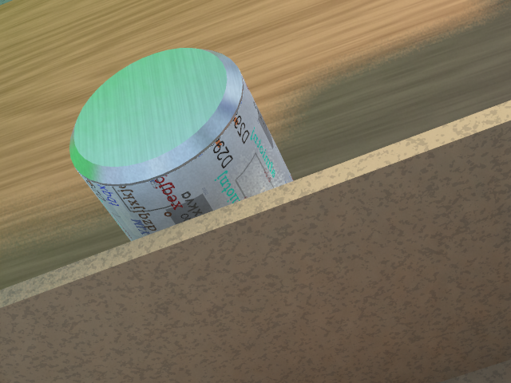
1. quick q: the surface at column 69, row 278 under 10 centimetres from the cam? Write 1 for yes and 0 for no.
0
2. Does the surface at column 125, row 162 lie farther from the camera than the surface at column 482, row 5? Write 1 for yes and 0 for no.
0
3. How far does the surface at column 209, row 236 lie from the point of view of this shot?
22.4 centimetres
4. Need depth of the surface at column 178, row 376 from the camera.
26.9 centimetres
